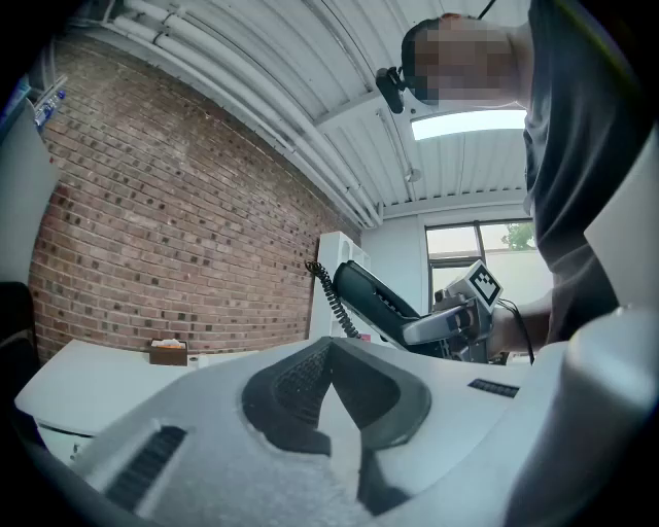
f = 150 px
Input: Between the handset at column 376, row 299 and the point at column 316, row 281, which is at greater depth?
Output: The point at column 316, row 281
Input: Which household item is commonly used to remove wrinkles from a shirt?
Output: A clothes iron.
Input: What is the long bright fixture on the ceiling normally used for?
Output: Lighting the room.
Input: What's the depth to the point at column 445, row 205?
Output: 2.14 metres
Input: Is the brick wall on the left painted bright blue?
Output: No, it is reddish-brown.
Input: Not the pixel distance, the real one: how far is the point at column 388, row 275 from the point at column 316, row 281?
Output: 1.35 metres
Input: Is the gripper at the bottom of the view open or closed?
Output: It appears closed, with its tips together.
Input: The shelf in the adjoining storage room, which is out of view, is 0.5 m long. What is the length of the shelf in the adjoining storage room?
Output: 0.5 m
